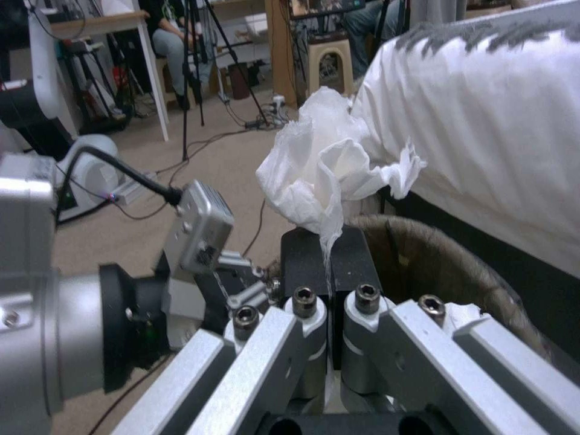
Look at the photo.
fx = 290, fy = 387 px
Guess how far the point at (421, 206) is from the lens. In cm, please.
72 centimeters

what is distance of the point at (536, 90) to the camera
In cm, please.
39 centimeters

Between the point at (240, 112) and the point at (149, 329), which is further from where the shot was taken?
the point at (240, 112)

